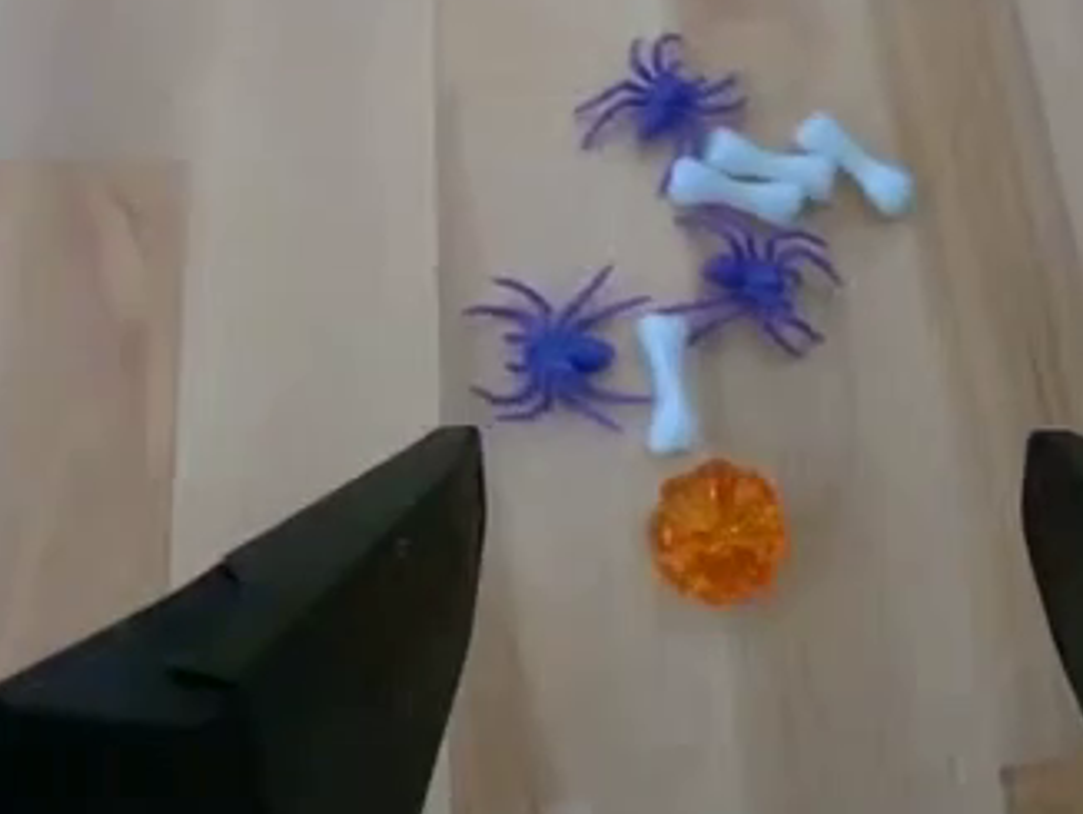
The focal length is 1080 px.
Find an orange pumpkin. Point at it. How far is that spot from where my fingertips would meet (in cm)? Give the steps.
Where the fingertips would meet: pixel (760, 477), depth ≈ 11.0 cm
Orange pumpkin: pixel (719, 533), depth ≈ 17.6 cm
Forward = object depth - fingertip depth = 17.6 - 11.0 = 6.6 cm
Right of the fingertips ≈ -0.1 cm
Down from the fingertips ≈ 2.1 cm
Distance = √(forward² + right² + down²) = √(6.6² + (-0.1)² + 2.1²) = 6.9 cm
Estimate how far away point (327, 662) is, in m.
0.068
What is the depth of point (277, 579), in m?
0.072
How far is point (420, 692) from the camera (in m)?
0.086
